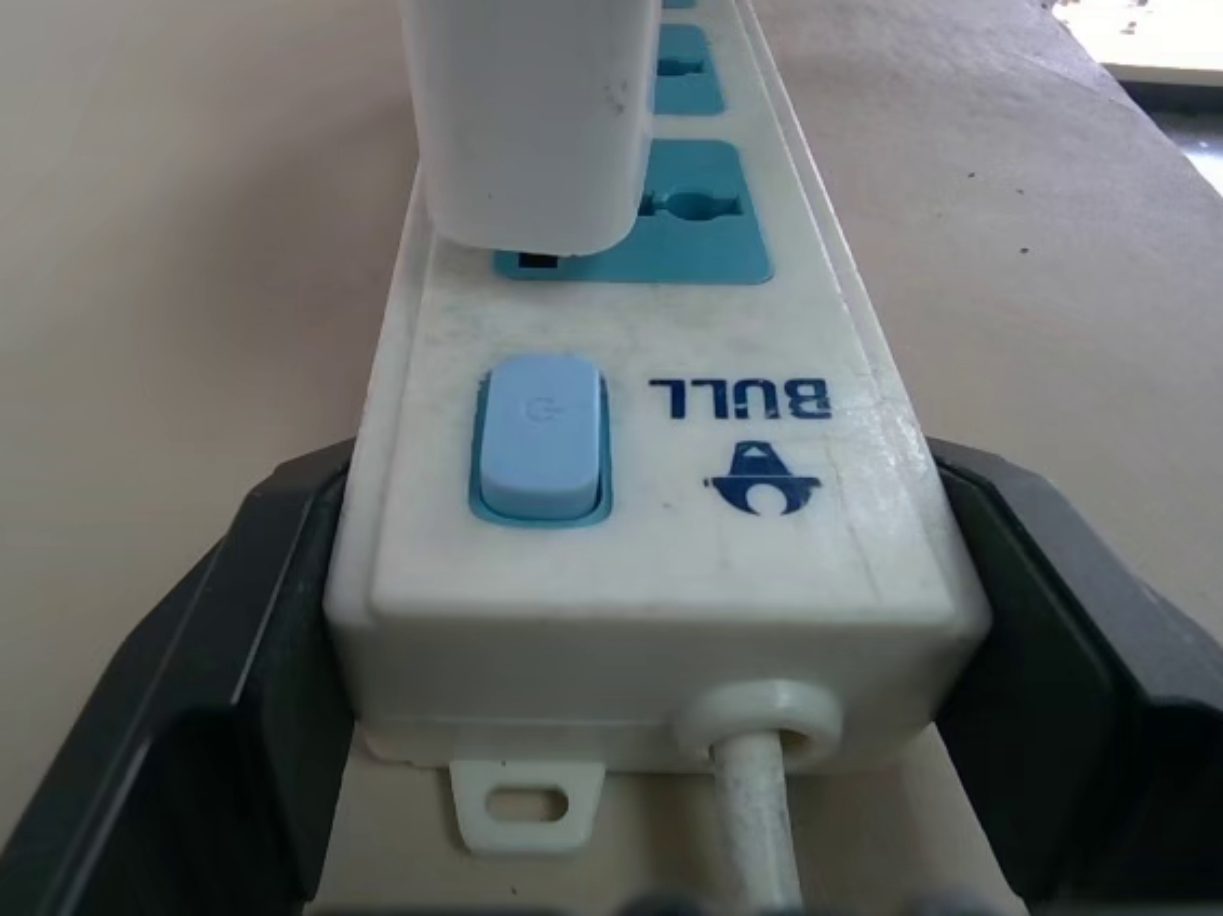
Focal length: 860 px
Would you say the pale blue switch at pixel (541, 441) is wider than 2.2cm? Answer: no
Tell me how far into the scene the pale blue switch at pixel (541, 441) sits, measured from the camera. I need it in cm. Number only. Answer: 7.9
Distance of the pale blue switch at pixel (541, 441) relative to the white charger at pixel (523, 55) (cm)? Number only. Answer: 3.5
